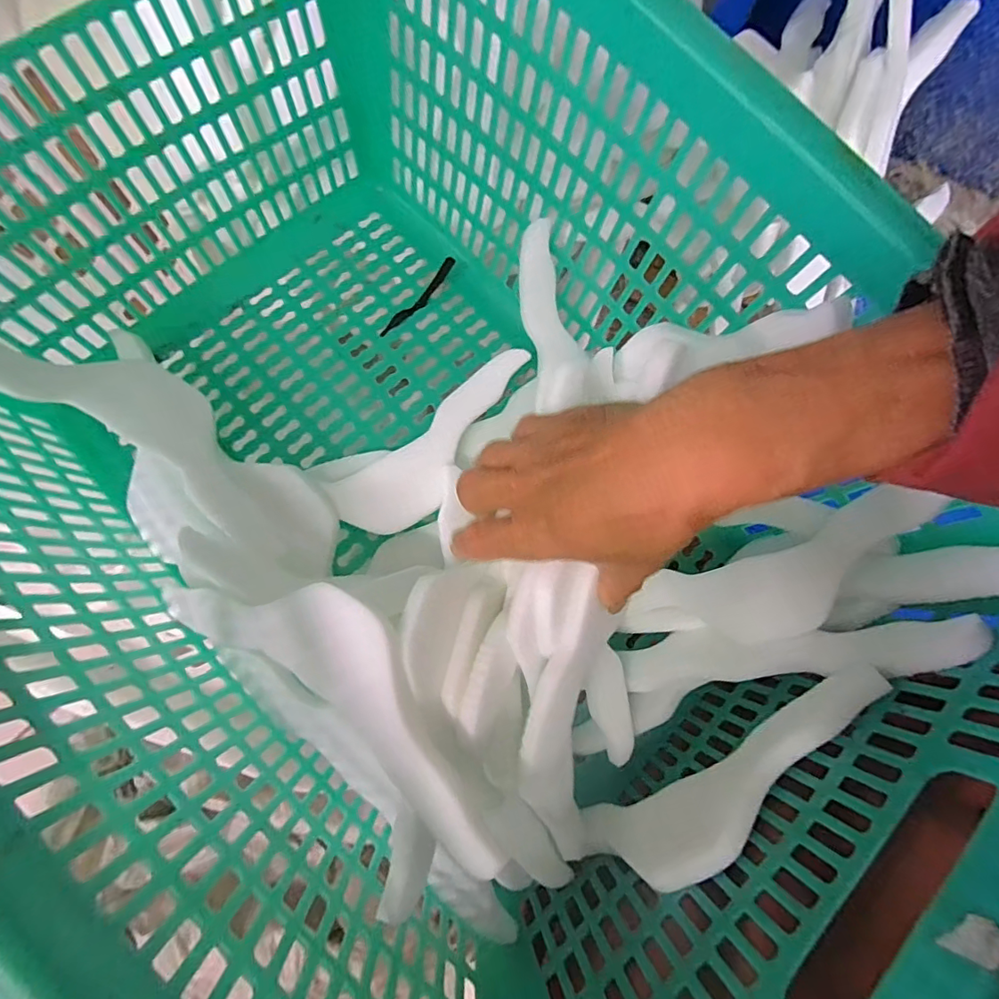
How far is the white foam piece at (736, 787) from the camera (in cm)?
28.7
